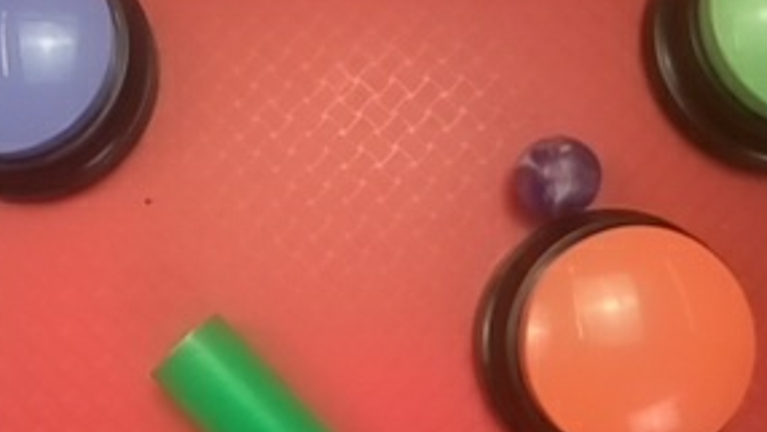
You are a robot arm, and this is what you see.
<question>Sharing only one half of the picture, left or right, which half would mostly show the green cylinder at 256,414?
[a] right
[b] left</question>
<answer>b</answer>
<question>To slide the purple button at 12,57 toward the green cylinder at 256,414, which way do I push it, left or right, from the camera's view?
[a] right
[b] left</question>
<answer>a</answer>
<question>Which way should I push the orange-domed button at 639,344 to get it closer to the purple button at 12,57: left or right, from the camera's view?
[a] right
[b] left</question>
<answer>b</answer>
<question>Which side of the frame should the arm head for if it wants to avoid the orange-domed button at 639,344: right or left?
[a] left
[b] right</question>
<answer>a</answer>
